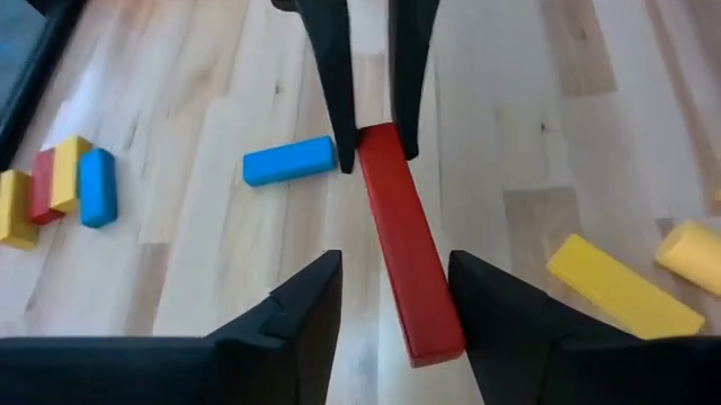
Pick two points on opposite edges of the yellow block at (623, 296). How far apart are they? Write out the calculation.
Physical size ~ 2.6 cm
Opposite edges: (612, 314), (637, 275)
Apparent size = sqrt((637 - 612)**2 + (314 - 275)**2) = 46 px
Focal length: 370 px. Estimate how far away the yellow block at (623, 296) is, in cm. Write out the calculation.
Distance = focal length * physical size / apparent size = 370 * 2.6 / 46 = 20.9 cm
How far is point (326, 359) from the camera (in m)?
0.083
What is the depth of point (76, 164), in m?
0.344
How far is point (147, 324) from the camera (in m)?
0.279
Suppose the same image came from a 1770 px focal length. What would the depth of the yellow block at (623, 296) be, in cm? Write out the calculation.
Distance = focal length * physical size / apparent size = 1770 * 2.6 / 46 = 100.0 cm
